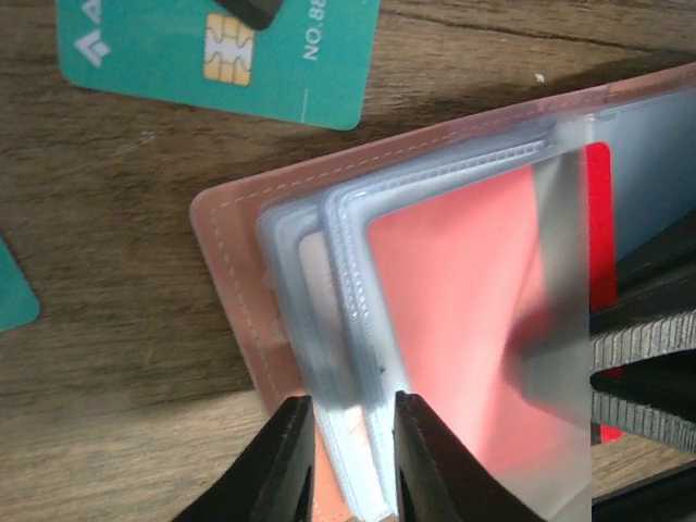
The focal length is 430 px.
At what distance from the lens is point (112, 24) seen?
0.230ft

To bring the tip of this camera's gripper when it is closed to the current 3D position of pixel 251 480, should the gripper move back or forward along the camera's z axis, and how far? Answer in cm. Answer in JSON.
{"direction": "back", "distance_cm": 3.7}

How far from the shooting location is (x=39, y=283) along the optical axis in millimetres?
80

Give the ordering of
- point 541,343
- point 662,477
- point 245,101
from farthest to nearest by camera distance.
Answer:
point 662,477, point 541,343, point 245,101

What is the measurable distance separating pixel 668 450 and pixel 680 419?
139mm

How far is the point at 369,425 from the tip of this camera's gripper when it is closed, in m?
0.005

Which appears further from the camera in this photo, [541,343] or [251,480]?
[541,343]

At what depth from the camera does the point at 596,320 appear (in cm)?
9.7

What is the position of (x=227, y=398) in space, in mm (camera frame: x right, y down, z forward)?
(-30, 33, 104)

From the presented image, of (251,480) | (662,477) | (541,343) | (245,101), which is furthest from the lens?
(662,477)

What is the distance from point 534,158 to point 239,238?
0.208ft

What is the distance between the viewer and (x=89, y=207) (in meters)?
0.08

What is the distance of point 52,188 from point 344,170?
2.16 inches

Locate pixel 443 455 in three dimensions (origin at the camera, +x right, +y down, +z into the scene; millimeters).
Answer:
(14, 29, 64)

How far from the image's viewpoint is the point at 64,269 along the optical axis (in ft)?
0.27

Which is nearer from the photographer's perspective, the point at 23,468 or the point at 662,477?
the point at 23,468

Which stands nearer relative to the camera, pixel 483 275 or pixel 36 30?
pixel 36 30

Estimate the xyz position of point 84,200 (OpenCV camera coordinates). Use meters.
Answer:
(-0.050, -0.012, 0.078)

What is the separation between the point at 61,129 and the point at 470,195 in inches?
3.02

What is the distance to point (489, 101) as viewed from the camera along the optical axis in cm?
10.0

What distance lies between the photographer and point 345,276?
3.30 inches

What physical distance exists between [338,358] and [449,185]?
0.140 ft

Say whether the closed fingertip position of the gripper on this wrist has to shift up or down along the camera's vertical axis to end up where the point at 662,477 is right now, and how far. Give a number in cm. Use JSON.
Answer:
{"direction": "down", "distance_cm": 7.1}

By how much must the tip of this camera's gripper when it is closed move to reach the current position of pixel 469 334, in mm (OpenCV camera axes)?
(27, -18, 5)

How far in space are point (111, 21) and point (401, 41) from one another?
5.4 cm

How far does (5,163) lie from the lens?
2.83 inches

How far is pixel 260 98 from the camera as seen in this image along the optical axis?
8.2 centimetres
